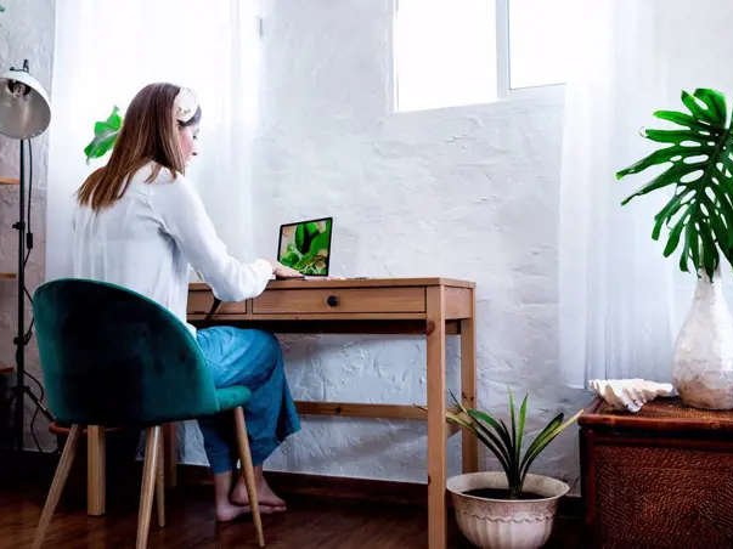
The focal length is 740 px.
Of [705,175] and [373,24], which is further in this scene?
[373,24]

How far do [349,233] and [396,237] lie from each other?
0.18 m

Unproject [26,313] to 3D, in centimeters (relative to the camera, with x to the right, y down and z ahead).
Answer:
(-149, 17, 323)

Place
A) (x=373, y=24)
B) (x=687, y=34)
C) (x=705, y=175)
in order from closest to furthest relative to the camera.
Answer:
(x=705, y=175) → (x=687, y=34) → (x=373, y=24)

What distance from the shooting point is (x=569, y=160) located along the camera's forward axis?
2226 mm

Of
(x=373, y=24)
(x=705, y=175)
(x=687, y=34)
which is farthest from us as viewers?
(x=373, y=24)

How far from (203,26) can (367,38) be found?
63cm

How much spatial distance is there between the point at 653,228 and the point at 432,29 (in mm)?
1110

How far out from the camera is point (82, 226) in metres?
1.93

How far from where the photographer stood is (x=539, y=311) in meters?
2.39

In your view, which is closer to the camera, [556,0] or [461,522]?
[461,522]

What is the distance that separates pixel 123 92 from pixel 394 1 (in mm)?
1093

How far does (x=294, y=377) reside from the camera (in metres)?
2.71

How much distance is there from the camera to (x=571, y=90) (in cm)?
225

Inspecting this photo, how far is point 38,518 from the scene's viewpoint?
2.33 metres

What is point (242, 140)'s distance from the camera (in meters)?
2.75

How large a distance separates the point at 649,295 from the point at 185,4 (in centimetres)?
195

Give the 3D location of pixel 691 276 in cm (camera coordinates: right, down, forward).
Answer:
(96, 1, 221)

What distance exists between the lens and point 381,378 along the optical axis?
260 cm

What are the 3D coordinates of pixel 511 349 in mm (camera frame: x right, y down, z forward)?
(469, 243, 2422)

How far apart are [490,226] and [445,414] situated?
0.72 metres

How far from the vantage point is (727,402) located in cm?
180

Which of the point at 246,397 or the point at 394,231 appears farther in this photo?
the point at 394,231
